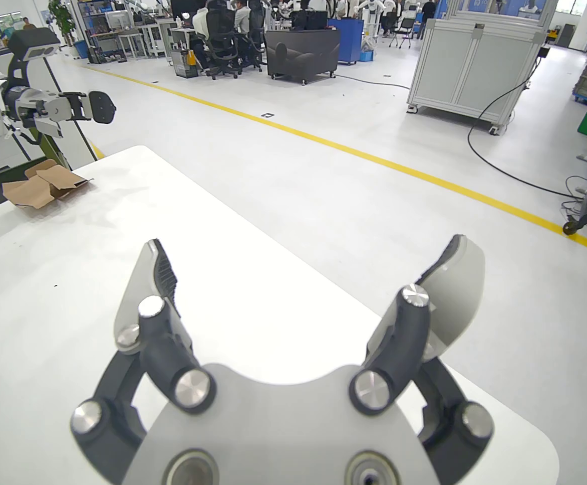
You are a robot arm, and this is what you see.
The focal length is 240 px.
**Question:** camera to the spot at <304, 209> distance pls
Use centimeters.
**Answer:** 140.4 centimeters

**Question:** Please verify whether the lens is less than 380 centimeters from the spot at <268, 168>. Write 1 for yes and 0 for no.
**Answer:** 1

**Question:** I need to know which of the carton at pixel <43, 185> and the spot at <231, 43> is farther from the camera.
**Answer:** the spot at <231, 43>

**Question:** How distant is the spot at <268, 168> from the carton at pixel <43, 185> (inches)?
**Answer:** 52.6 inches

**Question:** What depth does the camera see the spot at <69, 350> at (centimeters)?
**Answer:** 30.2 centimeters

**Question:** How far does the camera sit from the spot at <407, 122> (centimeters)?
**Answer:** 231.1 centimeters

